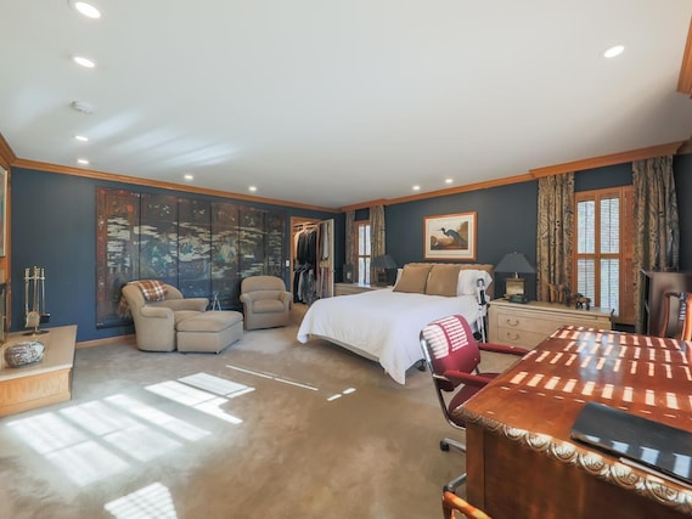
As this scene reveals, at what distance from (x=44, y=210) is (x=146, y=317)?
79.4 inches

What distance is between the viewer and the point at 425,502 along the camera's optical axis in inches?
63.4

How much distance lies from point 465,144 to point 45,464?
4.22m

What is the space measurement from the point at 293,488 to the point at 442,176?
13.8 ft

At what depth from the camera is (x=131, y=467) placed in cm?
197

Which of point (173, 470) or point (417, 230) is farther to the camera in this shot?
point (417, 230)

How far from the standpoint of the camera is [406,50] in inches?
70.8

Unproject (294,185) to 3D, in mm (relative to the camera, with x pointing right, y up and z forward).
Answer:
(-837, 1244, 5207)

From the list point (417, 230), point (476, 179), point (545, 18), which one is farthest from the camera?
point (417, 230)

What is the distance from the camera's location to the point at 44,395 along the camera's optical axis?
282 cm

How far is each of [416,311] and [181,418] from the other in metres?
2.39

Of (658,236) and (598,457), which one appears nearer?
(598,457)

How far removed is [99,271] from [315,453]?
4.46 m

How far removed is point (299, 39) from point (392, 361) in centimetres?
268

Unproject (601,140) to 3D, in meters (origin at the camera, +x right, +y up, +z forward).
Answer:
(2.69, 1.25, 3.09)

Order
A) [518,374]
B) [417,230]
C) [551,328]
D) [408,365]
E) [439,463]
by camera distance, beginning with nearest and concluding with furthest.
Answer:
1. [518,374]
2. [439,463]
3. [408,365]
4. [551,328]
5. [417,230]

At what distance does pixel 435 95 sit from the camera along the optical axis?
228cm

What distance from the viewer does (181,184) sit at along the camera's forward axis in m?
5.27

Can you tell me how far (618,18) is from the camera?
151 cm

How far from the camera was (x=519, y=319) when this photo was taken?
3.96 meters

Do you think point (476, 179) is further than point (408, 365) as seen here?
Yes

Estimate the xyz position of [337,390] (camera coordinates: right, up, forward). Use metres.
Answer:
(-0.07, -1.26, 2.97)

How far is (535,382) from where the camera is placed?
1.21 metres
